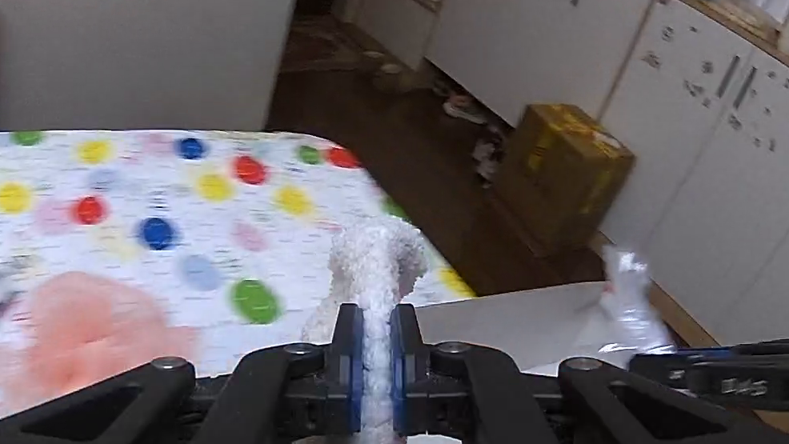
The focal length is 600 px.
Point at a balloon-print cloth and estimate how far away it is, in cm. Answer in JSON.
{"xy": [138, 247], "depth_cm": 50.1}
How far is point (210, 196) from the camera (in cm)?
59.0
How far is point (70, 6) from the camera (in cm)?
111.2
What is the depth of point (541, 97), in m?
2.262
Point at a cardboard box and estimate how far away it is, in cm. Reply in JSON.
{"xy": [560, 178], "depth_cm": 189.5}
